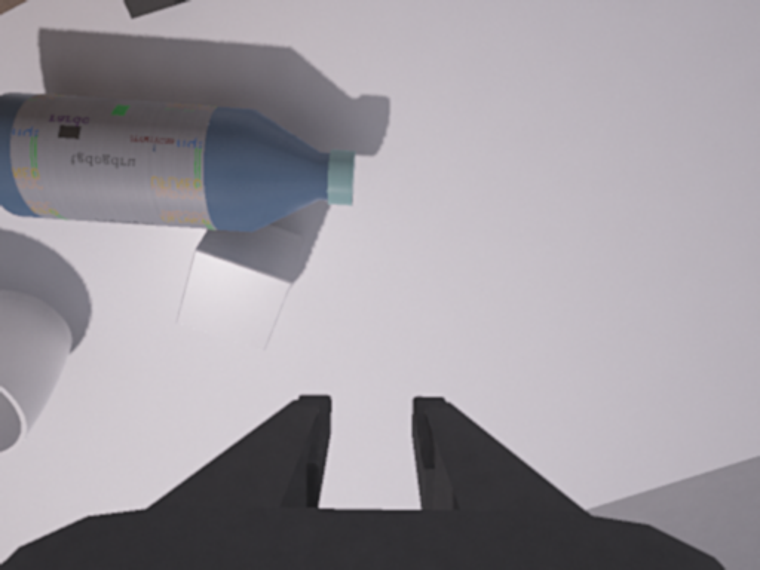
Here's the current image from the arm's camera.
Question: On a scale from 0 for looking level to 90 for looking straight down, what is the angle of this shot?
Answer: 57 deg

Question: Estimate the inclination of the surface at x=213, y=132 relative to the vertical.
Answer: 35 deg

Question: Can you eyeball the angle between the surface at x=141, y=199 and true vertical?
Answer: 80 deg

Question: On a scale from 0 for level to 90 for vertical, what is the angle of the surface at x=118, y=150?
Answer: 32 deg

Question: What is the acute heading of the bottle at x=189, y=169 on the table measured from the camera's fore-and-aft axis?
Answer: 87 deg

